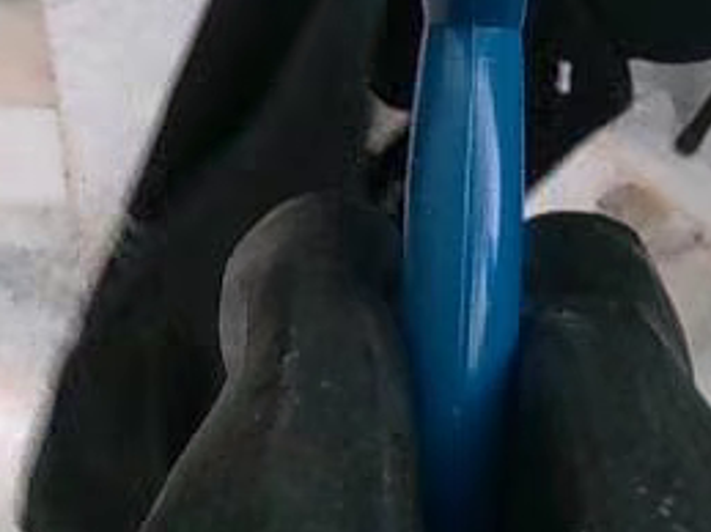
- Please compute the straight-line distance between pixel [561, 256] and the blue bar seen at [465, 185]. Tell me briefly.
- roughly 1.5 cm
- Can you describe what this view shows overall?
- A glossy blue object runs vertically between two dark, rounded shapes in the foreground. Behind them are more black shapes over a pale floor with beige and grey patches.
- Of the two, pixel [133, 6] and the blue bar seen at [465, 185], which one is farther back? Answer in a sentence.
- That would be pixel [133, 6].
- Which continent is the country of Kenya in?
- Kenya is in Africa.
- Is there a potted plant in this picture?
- No, there is no potted plant in view.
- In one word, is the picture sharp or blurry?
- Blurry
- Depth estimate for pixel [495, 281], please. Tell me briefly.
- Roughly 7.7 cm.
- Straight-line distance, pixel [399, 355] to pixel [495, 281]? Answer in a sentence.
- I'd say 0.9 cm.
